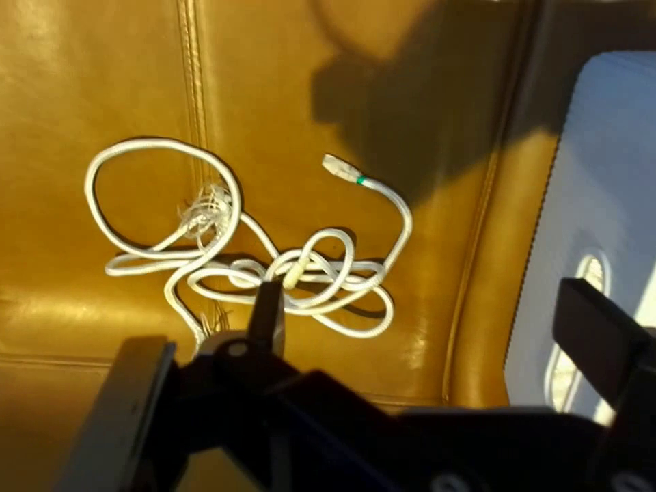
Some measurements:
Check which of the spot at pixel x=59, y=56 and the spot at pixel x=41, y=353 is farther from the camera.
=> the spot at pixel x=41, y=353
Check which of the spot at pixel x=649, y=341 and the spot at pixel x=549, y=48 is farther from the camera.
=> the spot at pixel x=549, y=48
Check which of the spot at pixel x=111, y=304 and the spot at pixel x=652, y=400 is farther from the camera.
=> the spot at pixel x=111, y=304
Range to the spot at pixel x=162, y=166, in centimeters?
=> 39.1 cm
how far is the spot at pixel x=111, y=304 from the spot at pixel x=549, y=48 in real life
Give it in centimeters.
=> 39.6 cm
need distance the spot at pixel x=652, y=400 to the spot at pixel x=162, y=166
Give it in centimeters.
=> 36.7 cm
